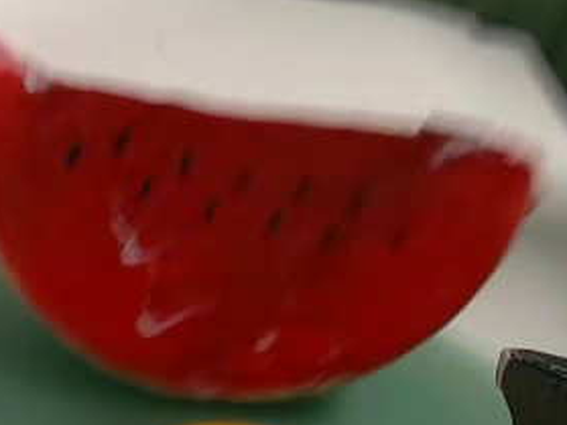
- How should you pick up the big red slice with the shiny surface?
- Grip it gently but securely, since its smooth, curved surface could slip.
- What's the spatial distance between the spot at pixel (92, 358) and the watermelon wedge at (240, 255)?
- 49 mm.
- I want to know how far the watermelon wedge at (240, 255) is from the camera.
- 216 mm.
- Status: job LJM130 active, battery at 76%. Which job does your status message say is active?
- The active job is LJM130.
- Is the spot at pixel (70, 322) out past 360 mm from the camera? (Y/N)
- N.
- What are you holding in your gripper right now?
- Nothing that can be seen
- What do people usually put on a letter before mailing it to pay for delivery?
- A postage stamp
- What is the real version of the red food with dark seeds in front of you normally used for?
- It is normally eaten as a sweet, refreshing fruit.
